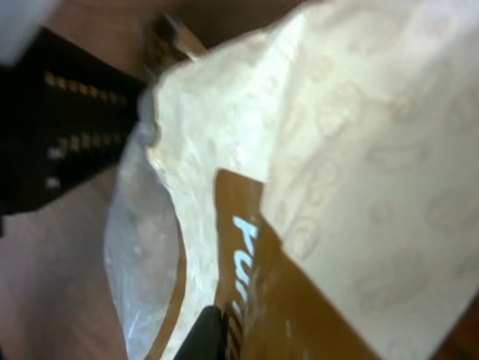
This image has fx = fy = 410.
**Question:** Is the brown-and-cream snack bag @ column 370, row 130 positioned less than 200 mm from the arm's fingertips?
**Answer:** Yep.

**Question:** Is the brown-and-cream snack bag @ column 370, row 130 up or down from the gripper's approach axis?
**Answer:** Up.

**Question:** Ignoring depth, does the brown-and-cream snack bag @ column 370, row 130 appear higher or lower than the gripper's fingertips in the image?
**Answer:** Higher.

